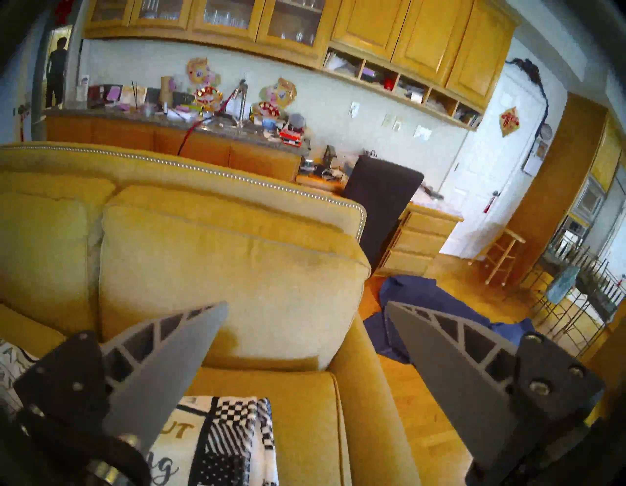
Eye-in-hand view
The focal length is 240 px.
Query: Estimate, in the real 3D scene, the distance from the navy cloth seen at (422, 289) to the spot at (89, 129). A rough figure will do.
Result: About 267 cm apart.
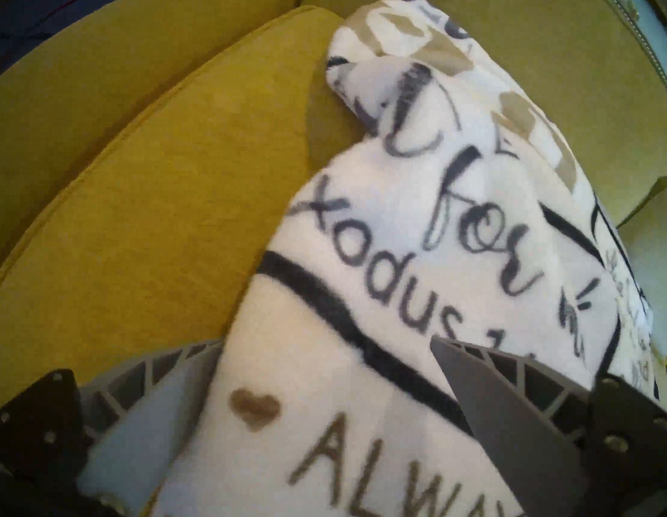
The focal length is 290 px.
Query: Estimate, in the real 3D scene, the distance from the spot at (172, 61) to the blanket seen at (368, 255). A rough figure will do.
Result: About 25 cm apart.
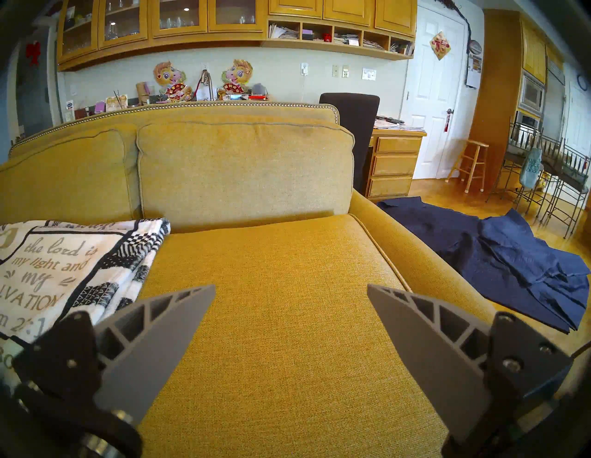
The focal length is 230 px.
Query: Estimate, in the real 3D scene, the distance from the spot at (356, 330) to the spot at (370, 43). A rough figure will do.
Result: About 231 cm apart.
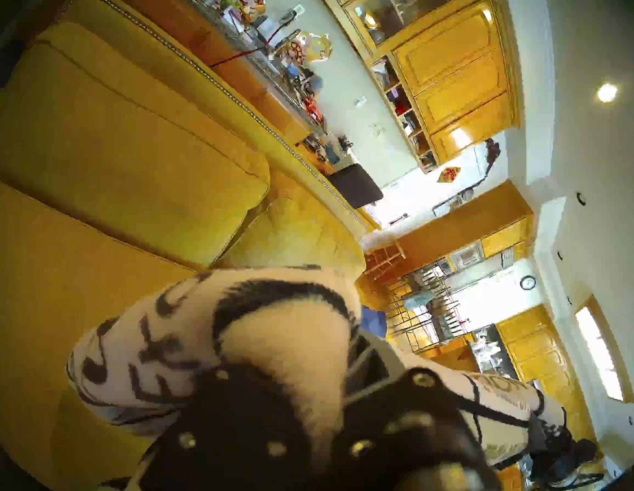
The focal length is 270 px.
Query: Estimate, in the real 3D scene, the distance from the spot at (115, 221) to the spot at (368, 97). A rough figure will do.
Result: About 228 cm apart.
